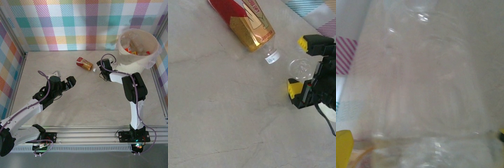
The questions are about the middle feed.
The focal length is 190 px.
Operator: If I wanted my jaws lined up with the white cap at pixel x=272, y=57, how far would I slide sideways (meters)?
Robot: Right 0.052 meters
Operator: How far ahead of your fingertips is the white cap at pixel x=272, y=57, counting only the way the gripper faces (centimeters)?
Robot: 29.8 centimeters
